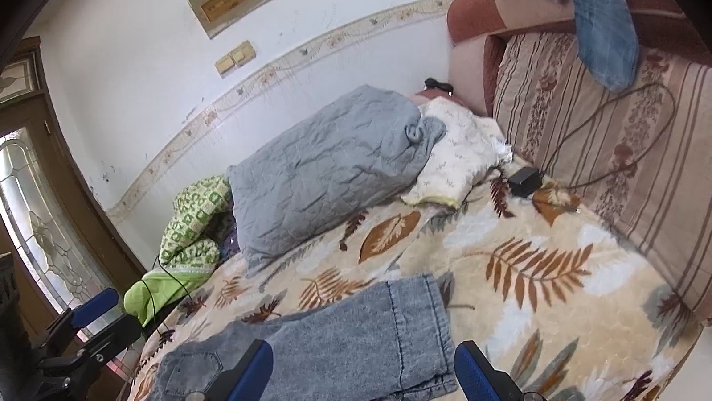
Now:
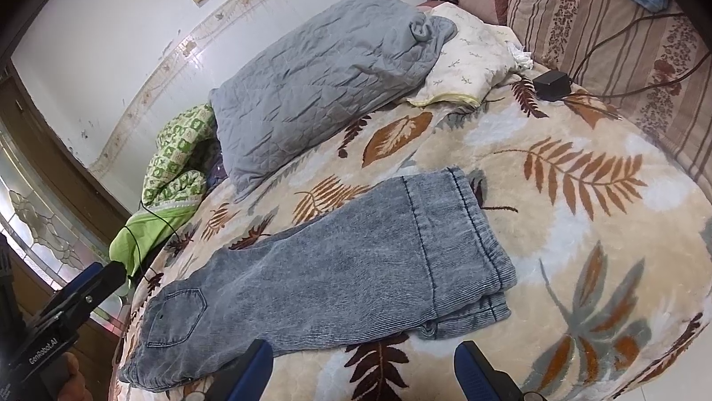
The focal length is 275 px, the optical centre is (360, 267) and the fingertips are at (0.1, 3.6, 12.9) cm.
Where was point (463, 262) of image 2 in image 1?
[426, 351]
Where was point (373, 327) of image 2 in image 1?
[358, 394]
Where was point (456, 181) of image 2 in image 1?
[428, 285]
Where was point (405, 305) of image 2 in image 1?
[381, 380]
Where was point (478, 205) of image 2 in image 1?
[443, 305]
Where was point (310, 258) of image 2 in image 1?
[314, 340]
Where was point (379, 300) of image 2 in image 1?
[363, 376]
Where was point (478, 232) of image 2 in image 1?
[439, 328]
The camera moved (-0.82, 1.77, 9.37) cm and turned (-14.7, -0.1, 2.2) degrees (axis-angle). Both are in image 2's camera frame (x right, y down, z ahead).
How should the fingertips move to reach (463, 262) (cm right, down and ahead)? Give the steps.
Match in image 1: (426, 351)
Lens distortion: small
Corrected for the turn = (426, 351) rotated by (14.7, 0.1, -2.2) degrees = (425, 276)
Parallax in x = 425 - 463 = -38 px
Pixels from centre = 425 - 360 = 65 px
Depth = (focal length * move right - pixels from centre * move ahead) / parallax = (275 * (-0.82) - 65 * 9.37) / (-38) = (-225.5 - 609.05) / (-38) = -834.55 / (-38) = 22.0 cm
Right of the camera ≈ 8.7 cm
Down from the camera ≈ -0.4 cm
From the fingertips = (right, down, depth) - fingertips = (8.7, -0.4, 22.0) - (0.1, 3.6, 12.9) = (8.6, -4.0, 9.1) cm
If I closed now, would that point be between the fingertips? no
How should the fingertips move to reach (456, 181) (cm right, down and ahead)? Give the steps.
Match in image 1: (428, 285)
Lens distortion: too large to triangulate
Depth ≈ 26.4 cm
Right of the camera ≈ 9.9 cm
Down from the camera ≈ -9.0 cm
From the fingertips = (right, down, depth) - fingertips = (9.9, -9.0, 26.4) - (0.1, 3.6, 12.9) = (9.8, -12.6, 13.5) cm
If I closed now, would that point be between the fingertips? no
